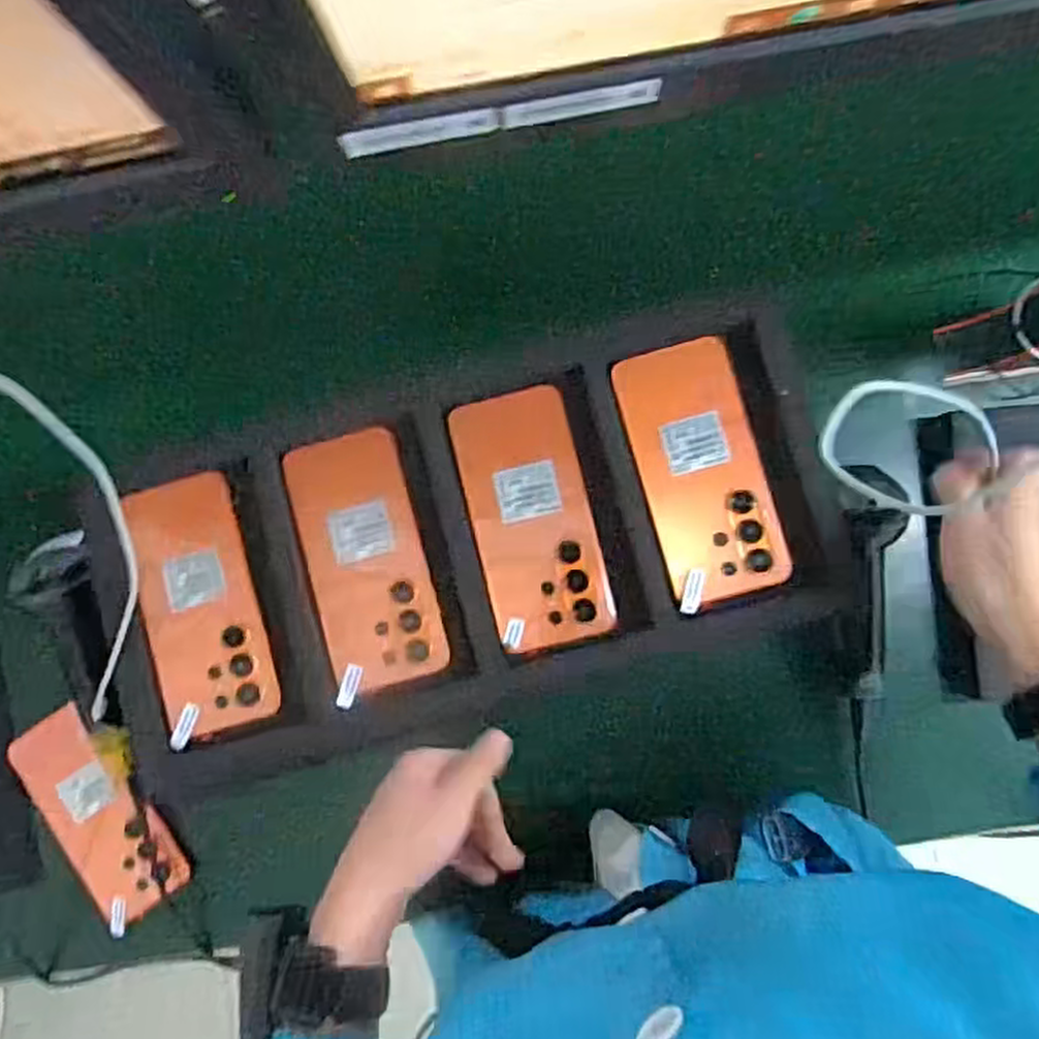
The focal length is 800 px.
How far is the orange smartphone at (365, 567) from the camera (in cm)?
53.8
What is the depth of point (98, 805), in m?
0.627
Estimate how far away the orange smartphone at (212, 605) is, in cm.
53.5
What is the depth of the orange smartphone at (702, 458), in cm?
53.4
